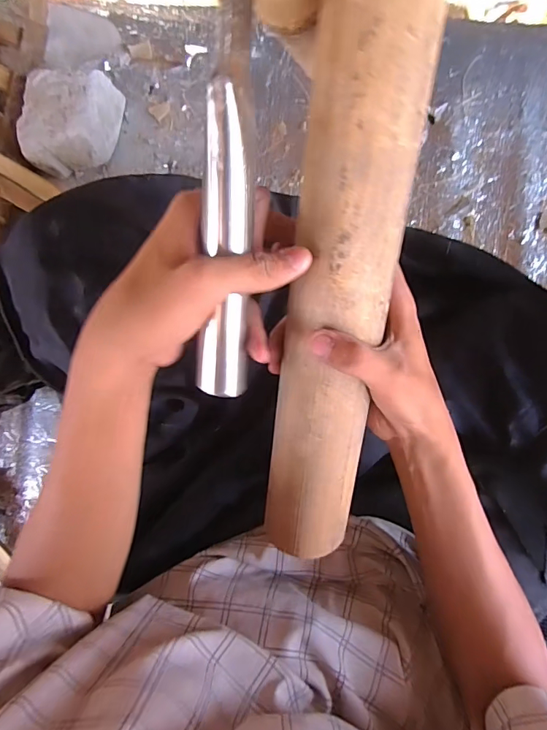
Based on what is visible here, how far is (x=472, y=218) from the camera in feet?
1.979

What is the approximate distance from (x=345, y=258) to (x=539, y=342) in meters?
0.292

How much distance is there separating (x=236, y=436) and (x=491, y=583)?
0.797ft

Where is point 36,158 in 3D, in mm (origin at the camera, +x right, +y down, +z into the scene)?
(-339, -297, 616)

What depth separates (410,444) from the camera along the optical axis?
32.7 cm

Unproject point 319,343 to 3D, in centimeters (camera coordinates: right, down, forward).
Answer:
(2.9, -1.4, 26.7)

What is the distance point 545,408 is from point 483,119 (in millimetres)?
449

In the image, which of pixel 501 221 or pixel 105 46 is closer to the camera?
pixel 501 221

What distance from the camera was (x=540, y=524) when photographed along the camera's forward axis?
409 millimetres

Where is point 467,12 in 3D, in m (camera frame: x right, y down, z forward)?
(0.524, -0.952, 1.091)

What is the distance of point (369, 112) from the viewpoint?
221 mm

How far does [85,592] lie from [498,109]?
76.7cm

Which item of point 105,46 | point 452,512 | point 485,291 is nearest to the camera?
point 452,512

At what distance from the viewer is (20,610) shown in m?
0.312

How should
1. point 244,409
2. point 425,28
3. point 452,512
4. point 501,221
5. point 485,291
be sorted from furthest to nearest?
point 501,221 → point 485,291 → point 244,409 → point 452,512 → point 425,28

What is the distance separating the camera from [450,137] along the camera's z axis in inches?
24.03

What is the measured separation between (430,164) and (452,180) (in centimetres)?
3.9

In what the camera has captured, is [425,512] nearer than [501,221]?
Yes

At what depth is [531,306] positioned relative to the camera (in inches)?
18.08

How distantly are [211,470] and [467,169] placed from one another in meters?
0.546

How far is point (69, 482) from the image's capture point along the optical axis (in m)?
0.295

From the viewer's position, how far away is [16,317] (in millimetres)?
451

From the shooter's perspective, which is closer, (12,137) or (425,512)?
(425,512)
